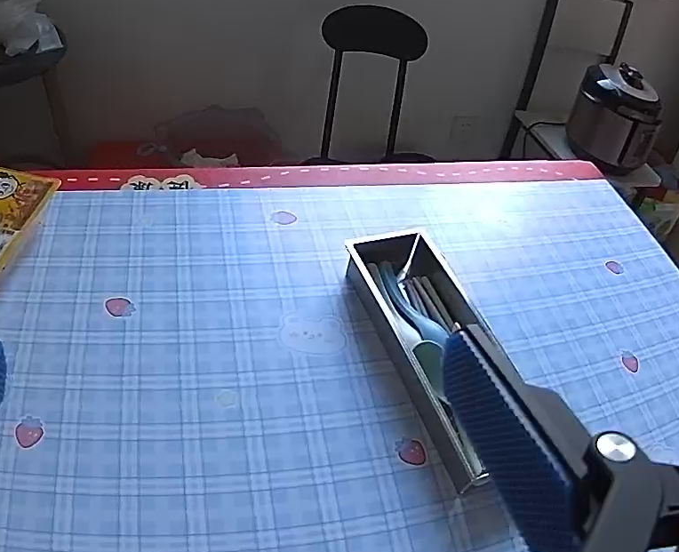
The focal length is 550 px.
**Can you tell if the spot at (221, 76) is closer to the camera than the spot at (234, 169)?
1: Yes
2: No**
2

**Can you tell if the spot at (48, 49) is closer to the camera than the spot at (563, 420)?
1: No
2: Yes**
1

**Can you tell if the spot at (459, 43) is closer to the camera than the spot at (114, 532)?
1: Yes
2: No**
2

